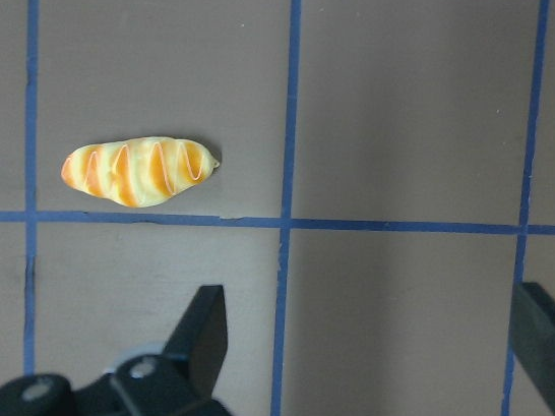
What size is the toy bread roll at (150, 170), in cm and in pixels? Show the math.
Actual size ≈ 13.8 cm
Edges: (65, 183), (219, 161)
Size in pixels = √((219 − 65)² + (183 − 161)²) = 156 px
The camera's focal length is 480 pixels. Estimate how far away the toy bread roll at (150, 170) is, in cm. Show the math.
Distance from the camera = focal length × actual size ÷ size in pixels = 480 × 13.8 ÷ 156 = 42.5 cm
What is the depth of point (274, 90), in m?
0.455
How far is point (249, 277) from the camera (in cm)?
46.9
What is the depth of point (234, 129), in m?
0.456
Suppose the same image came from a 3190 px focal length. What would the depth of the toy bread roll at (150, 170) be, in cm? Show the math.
Distance from the camera = focal length × actual size ÷ size in pixels = 3190 × 13.8 ÷ 156 = 282.2 cm
